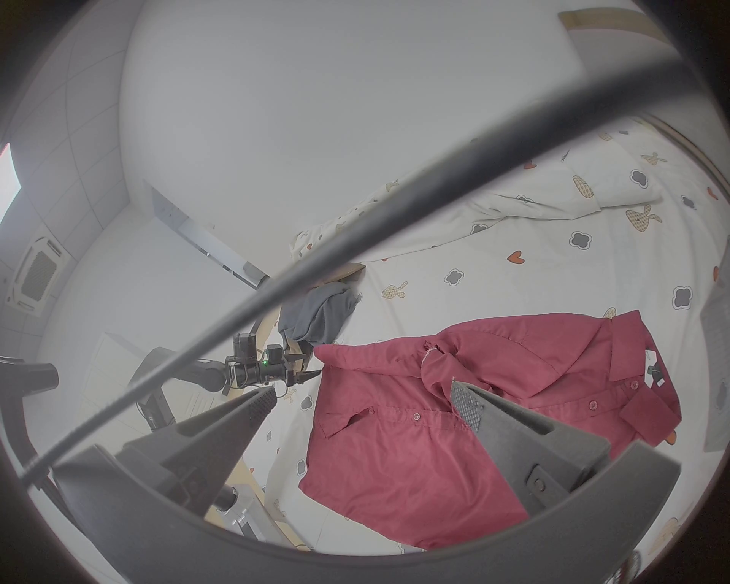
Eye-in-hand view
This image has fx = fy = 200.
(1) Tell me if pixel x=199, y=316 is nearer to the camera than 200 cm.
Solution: no
